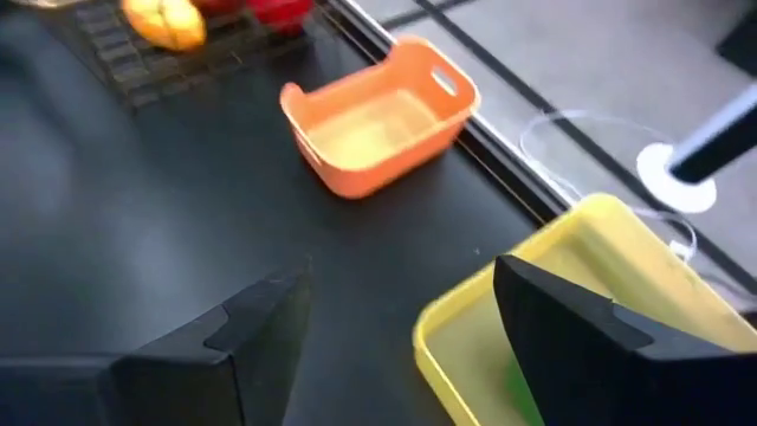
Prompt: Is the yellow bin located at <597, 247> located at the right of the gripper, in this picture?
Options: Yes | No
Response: Yes

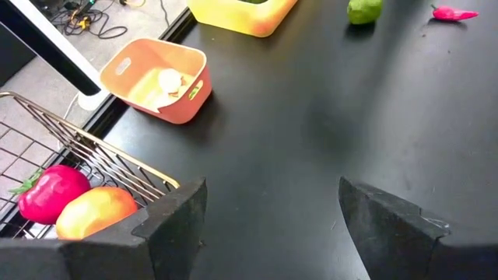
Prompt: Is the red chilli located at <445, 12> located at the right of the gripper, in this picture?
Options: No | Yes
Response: Yes

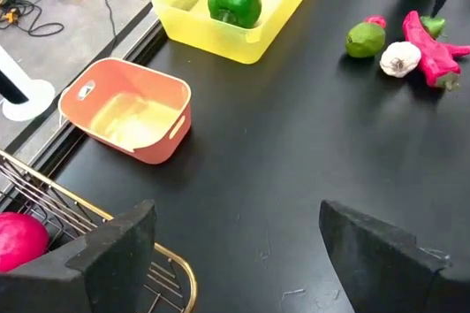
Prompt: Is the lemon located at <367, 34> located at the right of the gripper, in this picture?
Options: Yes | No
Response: Yes

